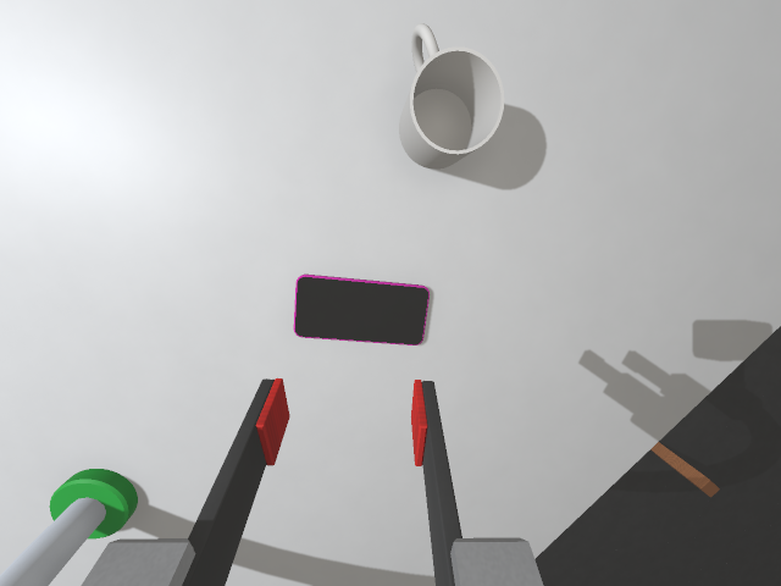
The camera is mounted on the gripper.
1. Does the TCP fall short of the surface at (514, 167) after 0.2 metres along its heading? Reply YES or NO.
YES
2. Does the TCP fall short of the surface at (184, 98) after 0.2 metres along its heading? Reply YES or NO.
YES
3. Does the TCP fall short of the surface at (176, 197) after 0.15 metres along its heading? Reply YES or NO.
YES
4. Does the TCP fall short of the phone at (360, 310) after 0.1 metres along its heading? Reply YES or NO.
YES
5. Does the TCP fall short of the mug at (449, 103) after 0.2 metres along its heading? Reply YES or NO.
YES
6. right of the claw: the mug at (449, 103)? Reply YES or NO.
YES
